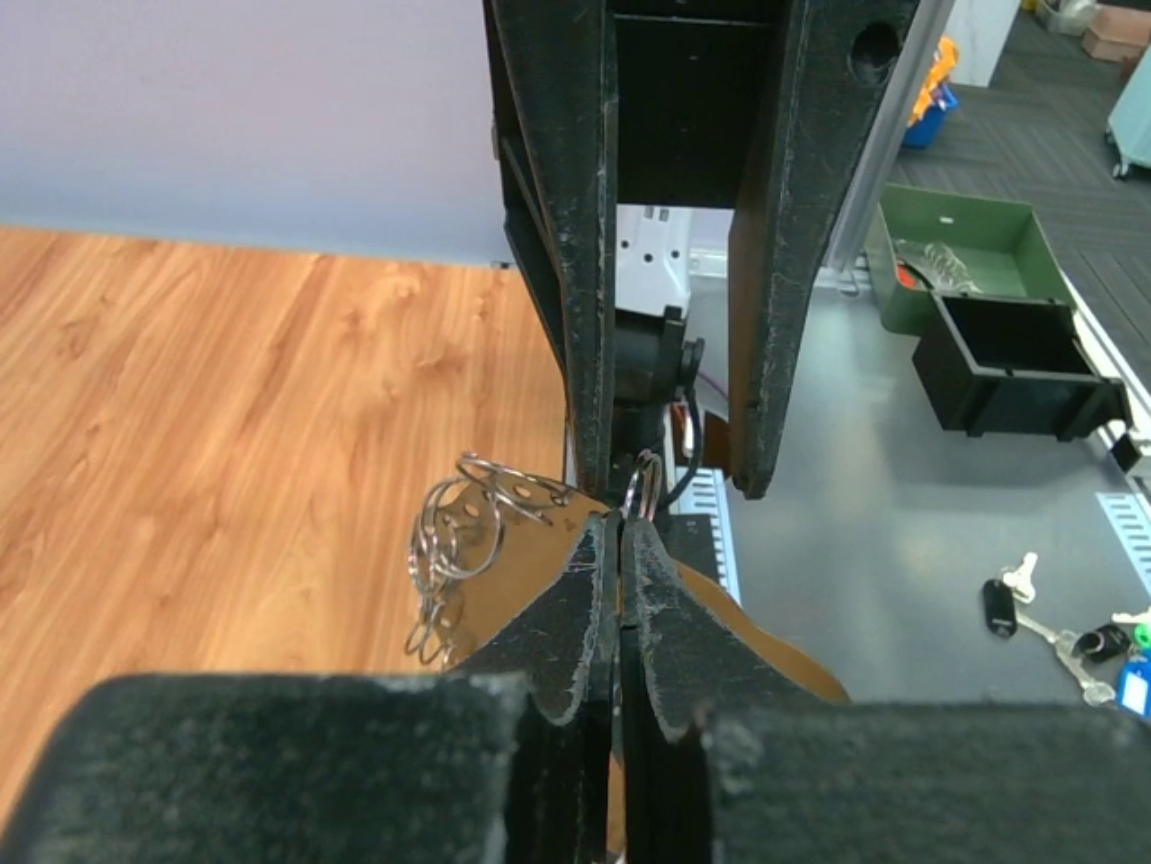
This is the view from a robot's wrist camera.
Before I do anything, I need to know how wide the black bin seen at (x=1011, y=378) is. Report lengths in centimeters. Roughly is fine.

17

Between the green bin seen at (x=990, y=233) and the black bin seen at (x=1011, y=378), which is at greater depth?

green bin

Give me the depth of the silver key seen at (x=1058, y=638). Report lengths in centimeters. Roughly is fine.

57

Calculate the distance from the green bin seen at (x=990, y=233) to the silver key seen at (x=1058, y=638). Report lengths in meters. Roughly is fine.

0.53

